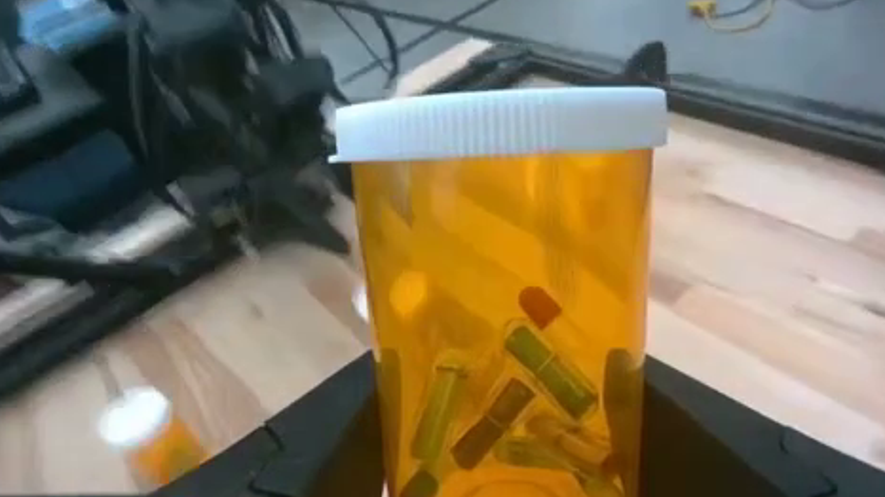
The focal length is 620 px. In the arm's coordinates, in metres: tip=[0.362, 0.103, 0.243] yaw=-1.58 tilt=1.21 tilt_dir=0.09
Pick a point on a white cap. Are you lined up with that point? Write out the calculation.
White cap: pixel (525, 120)
Spot straight below the gripper: (505, 374)
Offset right in the picture ≈ 0.012 m
Offset up in the picture ≈ -0.003 m
Picture right, in the arm's axes = (cos(yaw), sin(yaw)) = (cos(-1.58), sin(-1.58)) = (-0.009, -1.000)
Picture up, in the arm's axes = (-sin(yaw), cos(yaw)) = (1.000, -0.009)
Move = offset right · picture right + offset up · picture up = 0.012 · (-0.009, -1.000) + (-0.003) · (1.000, -0.009) = (-0.003, -0.012) m
Target = tip + move = (0.362, 0.103) + (-0.003, -0.012) = (0.359, 0.091) m
Length of the move = √((-0.003)² + (-0.012)²) = 0.012 m
Lined up (within 0.02 m)? 0.012 < 0.02, so yes
